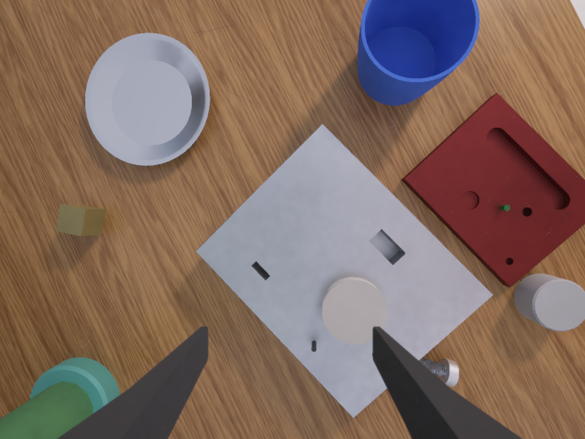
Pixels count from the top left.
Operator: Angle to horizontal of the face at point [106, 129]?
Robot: 26°.
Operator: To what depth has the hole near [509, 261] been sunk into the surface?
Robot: 0.5 centimetres.
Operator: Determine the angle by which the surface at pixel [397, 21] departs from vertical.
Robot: 8°.
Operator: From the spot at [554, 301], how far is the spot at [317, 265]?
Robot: 20.6 centimetres.
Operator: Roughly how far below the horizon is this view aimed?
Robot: 85°.
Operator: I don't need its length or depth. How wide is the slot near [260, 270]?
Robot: 0.6 centimetres.
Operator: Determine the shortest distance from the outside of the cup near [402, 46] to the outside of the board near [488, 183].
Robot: 4.5 centimetres.
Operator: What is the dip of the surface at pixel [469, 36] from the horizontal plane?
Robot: 88°.
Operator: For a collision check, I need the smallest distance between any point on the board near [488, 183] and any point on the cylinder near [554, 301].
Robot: 0.7 centimetres.
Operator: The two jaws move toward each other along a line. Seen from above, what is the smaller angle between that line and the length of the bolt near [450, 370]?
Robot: 16°.
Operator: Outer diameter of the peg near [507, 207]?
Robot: 0.5 centimetres.
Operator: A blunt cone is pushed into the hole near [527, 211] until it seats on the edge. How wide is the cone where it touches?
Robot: 0.9 centimetres.
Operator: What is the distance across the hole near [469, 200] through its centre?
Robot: 1.7 centimetres.
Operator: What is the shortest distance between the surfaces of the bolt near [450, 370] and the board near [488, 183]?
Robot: 8.6 centimetres.
